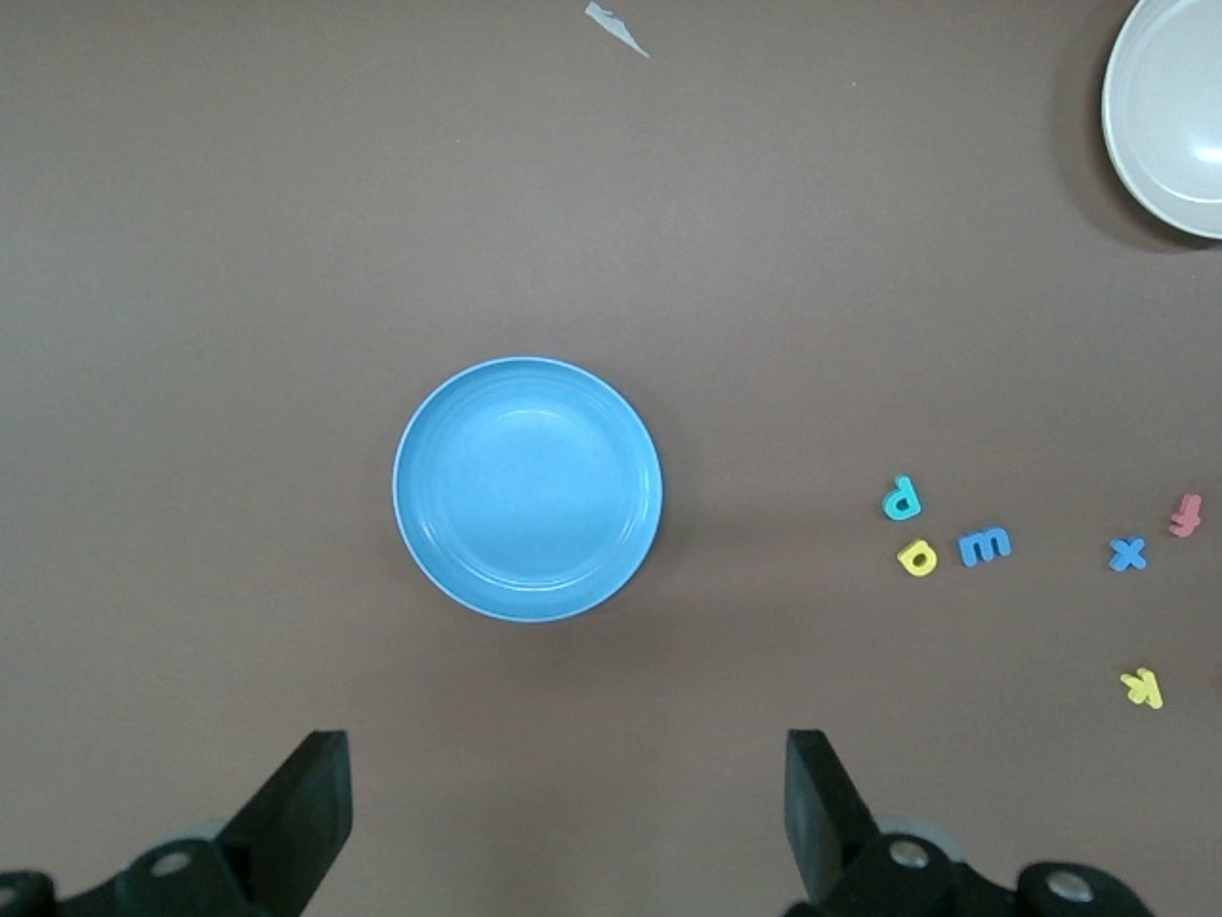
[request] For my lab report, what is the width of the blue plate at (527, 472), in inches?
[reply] About 7.8 inches.
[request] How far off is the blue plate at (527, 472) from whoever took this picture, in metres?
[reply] Its depth is about 0.560 metres.
